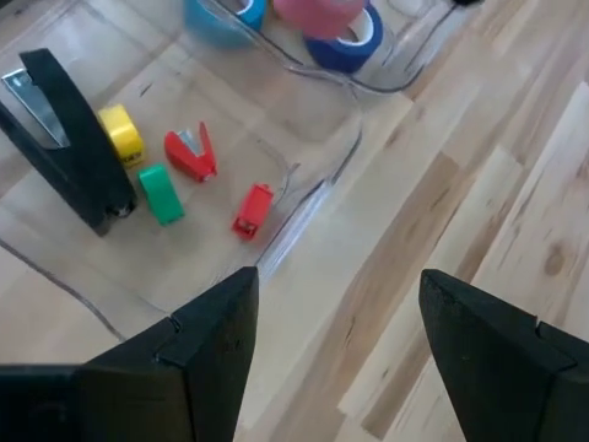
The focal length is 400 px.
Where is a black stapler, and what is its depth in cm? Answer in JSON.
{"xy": [55, 130], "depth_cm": 24.7}
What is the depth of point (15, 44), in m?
0.276
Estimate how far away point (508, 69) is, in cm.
40.7
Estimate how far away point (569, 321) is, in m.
0.367
